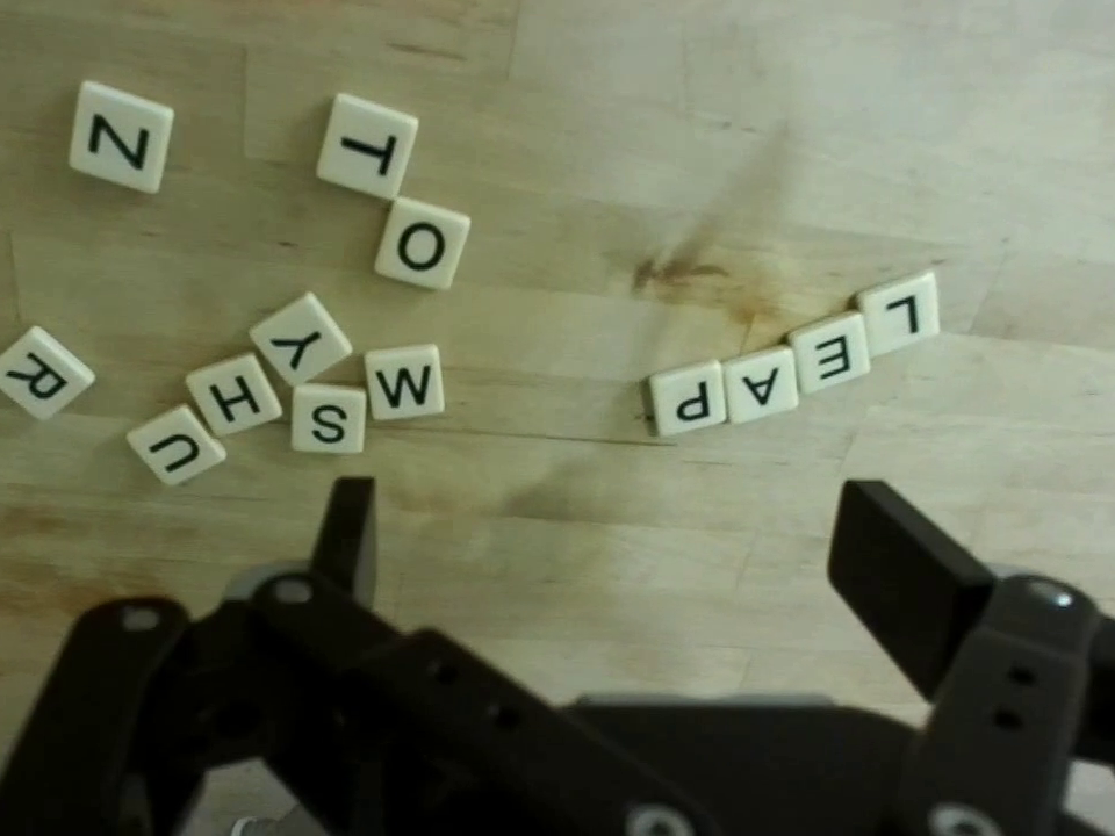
Hey, how wide's the likely new tile at (426, 230) (cm)? A rough figure will do.
2 cm
I want to know how far the small whitish tile at (34, 373) is from the camera.
1. 64 cm 2. 21 cm 3. 36 cm
2.
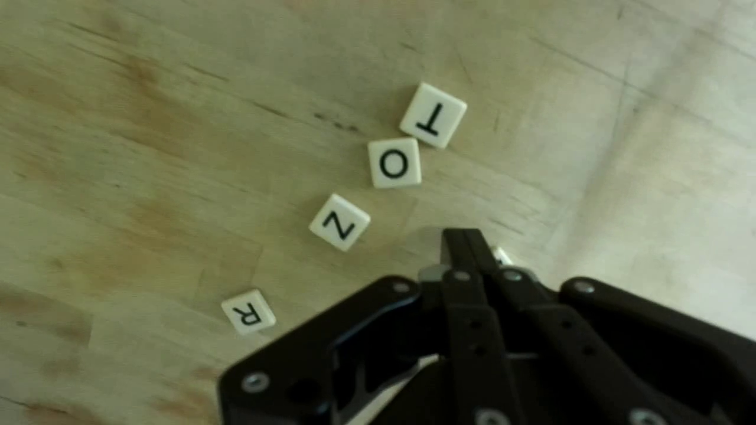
I want to know how far the likely new tile at (437, 110) is from the camera.
1. 16 cm 2. 26 cm
1.
